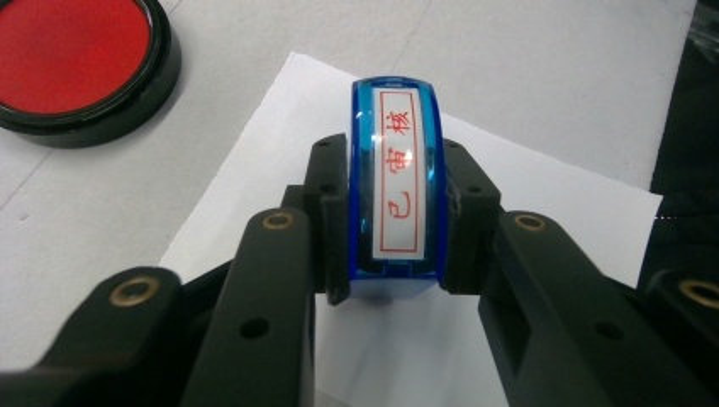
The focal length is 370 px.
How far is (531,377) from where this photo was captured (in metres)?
0.060

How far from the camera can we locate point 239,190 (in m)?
0.127

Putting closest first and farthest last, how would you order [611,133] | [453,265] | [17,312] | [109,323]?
[109,323] → [453,265] → [17,312] → [611,133]

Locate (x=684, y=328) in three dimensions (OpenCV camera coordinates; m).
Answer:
(0.049, 0.019, 0.054)

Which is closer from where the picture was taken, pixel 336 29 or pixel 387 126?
pixel 387 126

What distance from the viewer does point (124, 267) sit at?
0.384ft

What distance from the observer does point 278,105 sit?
0.138 metres

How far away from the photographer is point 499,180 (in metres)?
0.133

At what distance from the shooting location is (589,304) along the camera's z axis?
0.054m

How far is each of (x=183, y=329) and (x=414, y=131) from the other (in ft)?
0.216

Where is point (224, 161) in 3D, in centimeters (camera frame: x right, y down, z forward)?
(-4.7, -1.4, 13.0)

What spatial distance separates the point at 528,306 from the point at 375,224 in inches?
1.51

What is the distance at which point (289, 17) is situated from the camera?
0.498ft

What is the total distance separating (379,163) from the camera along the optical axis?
3.52 inches

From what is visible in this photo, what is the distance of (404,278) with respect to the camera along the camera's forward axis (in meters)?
0.091

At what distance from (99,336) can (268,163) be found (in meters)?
0.088

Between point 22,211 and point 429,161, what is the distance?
0.134 metres

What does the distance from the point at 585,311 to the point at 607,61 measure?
0.471 ft

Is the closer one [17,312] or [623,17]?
[17,312]

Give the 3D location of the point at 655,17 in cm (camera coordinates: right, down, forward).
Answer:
(13.2, -8.2, 16.1)

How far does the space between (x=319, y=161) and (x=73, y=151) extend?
0.319 feet

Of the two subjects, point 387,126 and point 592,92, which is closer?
point 387,126

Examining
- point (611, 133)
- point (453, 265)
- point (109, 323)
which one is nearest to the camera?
point (109, 323)
